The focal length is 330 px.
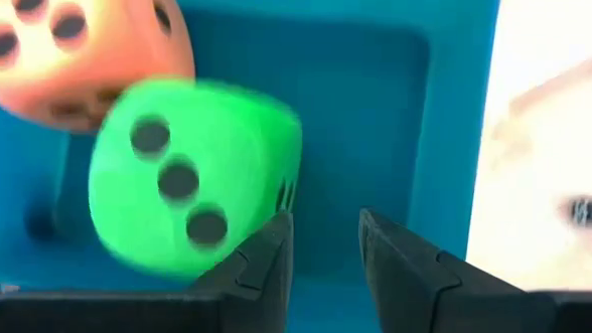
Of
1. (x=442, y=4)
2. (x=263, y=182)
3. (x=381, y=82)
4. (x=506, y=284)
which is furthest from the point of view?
(x=381, y=82)

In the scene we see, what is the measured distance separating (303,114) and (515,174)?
0.132m

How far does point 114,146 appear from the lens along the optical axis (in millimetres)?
121

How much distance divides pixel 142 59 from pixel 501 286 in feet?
0.530

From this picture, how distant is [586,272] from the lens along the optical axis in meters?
0.183

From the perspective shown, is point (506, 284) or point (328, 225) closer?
point (506, 284)

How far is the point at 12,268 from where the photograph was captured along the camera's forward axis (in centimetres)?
17.4

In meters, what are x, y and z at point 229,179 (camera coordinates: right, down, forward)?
(-0.025, 0.005, 0.122)

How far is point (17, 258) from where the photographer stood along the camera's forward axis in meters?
0.184

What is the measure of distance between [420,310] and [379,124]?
149 mm

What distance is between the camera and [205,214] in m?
0.121

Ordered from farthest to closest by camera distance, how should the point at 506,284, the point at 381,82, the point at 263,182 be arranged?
the point at 381,82 → the point at 263,182 → the point at 506,284

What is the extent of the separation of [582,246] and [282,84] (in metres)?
0.200

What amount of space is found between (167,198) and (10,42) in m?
0.100

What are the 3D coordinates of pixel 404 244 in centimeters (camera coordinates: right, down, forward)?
(2.6, 1.9, 7.8)

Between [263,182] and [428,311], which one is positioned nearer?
[428,311]

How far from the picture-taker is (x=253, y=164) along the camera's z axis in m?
0.124

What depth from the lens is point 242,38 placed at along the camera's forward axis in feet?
0.702

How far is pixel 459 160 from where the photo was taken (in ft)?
0.483

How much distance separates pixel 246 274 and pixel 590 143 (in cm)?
22.0

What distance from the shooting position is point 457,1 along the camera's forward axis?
161 mm

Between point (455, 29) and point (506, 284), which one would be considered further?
point (455, 29)

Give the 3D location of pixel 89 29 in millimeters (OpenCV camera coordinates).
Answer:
(-86, -57, 135)
